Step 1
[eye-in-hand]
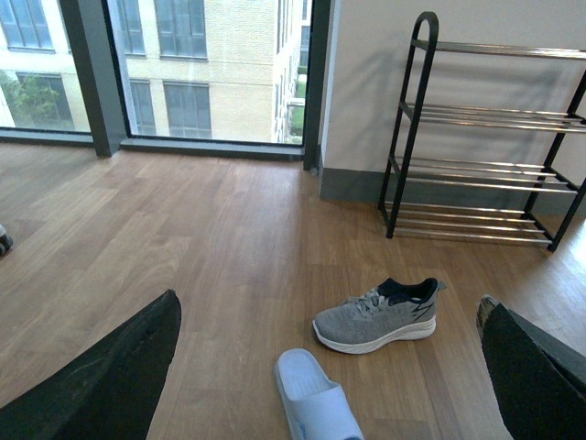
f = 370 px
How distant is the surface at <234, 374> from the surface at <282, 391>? 10.7 cm
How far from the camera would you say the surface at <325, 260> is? 95.5 cm
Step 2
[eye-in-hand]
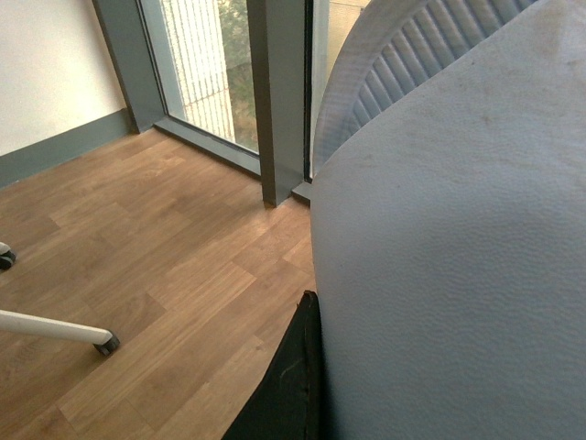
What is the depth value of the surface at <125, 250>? 105.6 cm
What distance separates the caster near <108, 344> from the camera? 80.6 cm
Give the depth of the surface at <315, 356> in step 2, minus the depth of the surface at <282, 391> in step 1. -52.0 cm
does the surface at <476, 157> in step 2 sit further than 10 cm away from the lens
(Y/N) N
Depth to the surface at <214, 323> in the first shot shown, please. 76.0 cm
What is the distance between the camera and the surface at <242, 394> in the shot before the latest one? 62.2 cm
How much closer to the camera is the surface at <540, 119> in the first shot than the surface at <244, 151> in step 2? 39.9 cm
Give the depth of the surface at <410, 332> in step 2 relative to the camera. 6.8 cm
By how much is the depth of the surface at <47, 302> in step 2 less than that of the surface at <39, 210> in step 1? 24.5 cm
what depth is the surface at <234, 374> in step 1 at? 65.5 cm
